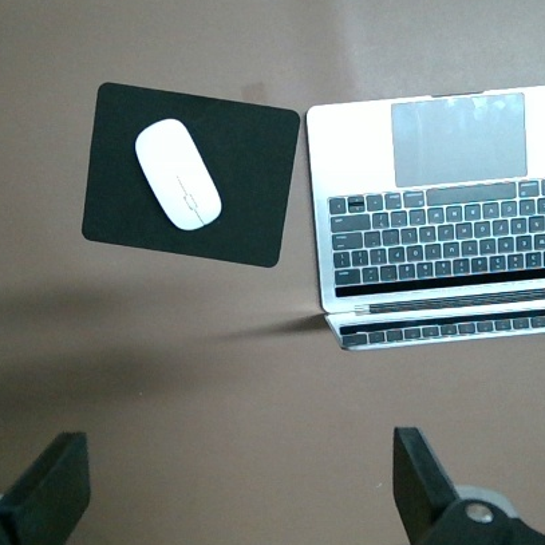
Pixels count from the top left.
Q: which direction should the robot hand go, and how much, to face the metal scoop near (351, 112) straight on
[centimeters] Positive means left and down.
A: Can't see any metal scoop.
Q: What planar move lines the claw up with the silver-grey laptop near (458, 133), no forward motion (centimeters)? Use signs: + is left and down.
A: -19.2, -14.3
